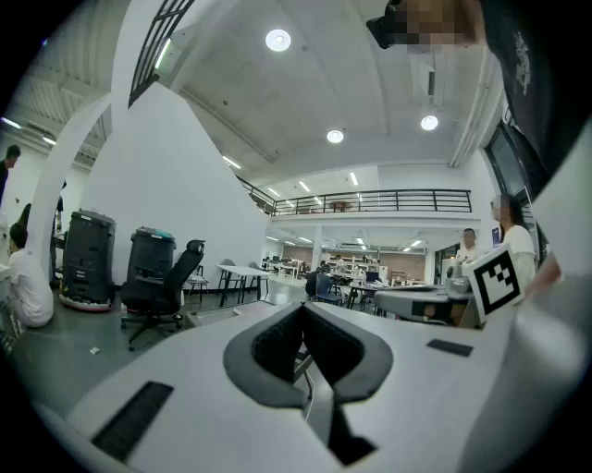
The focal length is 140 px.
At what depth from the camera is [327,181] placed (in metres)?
6.99

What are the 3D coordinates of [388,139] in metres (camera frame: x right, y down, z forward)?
(3.320, -3.550, 3.959)

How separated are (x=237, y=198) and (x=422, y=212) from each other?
493.9cm

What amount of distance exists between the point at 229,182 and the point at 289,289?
142.78 inches

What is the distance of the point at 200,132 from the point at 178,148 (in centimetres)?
58.0

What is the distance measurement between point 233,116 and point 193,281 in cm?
603.2

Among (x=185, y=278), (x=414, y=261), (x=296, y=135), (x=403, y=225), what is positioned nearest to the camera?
(x=185, y=278)

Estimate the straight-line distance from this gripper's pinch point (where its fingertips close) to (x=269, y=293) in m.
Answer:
3.89

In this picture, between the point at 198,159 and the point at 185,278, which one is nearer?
the point at 185,278

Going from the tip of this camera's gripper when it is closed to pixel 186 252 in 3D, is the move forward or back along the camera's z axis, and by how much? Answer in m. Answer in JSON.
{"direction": "forward", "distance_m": 1.260}

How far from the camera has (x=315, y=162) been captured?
18.075 feet

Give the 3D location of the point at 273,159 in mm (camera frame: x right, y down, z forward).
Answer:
(-1249, -3935, 6574)

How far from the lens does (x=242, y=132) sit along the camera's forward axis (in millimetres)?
5024

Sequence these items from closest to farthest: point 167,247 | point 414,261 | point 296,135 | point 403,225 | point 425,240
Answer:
point 167,247, point 403,225, point 425,240, point 296,135, point 414,261

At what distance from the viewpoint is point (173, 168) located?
5.764 ft

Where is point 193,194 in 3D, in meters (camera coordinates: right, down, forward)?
(-1.879, -0.755, 2.137)

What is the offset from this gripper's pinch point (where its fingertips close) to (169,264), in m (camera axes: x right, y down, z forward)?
(-1.644, 0.314, 1.294)

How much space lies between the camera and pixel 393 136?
385.5cm

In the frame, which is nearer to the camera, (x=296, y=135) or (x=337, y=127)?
(x=337, y=127)

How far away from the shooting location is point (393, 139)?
3876 millimetres

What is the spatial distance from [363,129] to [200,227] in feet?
19.30

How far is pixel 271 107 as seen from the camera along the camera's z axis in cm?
385.9

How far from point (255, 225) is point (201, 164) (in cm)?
191.6

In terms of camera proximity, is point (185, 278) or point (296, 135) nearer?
point (185, 278)

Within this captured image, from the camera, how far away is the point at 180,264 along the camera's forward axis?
1.24 m

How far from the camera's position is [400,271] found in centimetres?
635.5

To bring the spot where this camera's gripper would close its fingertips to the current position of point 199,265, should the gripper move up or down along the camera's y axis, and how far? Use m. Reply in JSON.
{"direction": "down", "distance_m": 0.481}
